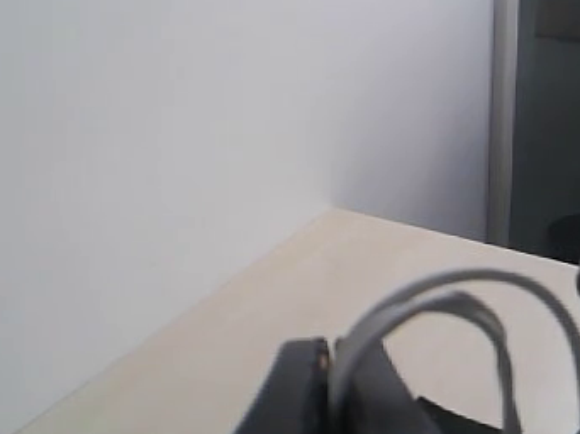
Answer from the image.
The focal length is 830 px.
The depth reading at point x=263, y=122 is 95 centimeters.
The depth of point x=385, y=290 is 93 centimeters.
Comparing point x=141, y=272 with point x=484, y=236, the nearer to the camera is point x=141, y=272.
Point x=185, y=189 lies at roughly 87 centimeters from the camera.
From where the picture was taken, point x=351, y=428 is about 9 centimeters away.
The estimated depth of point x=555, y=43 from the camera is 405 centimeters.
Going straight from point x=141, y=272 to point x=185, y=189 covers 10 centimeters.
